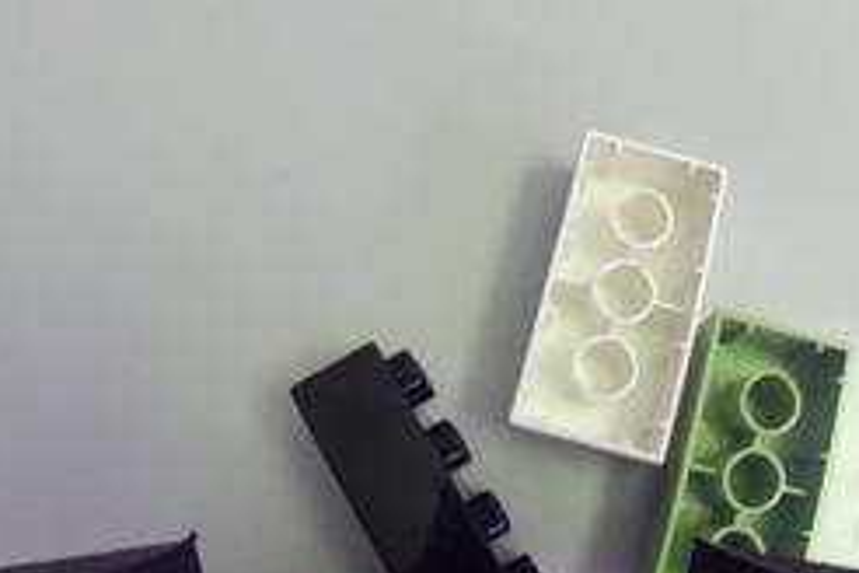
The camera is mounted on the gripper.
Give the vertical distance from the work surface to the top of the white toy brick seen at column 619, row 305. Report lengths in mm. 22 mm
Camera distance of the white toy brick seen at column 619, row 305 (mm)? 157 mm
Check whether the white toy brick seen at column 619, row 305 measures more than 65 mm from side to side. no
